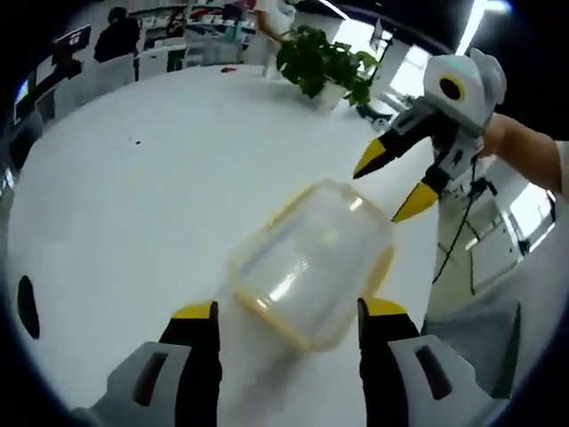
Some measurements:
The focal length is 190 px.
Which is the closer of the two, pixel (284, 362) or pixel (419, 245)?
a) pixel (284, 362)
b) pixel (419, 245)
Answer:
a
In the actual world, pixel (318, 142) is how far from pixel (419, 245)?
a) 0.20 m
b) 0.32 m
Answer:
b
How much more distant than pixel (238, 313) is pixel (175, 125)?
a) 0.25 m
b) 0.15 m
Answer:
b
